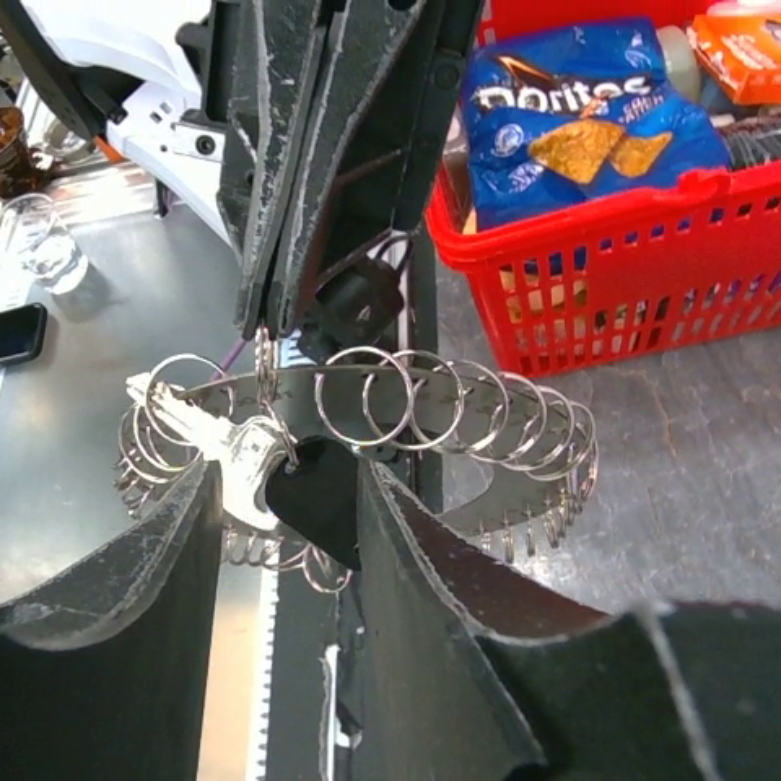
how much further does the gripper need to advance to be level with the key
Measure in millimetres.
Answer:
7 mm
State the lateral offset of the key with respect to the gripper tips. Measure in millimetres.
Answer:
9 mm left
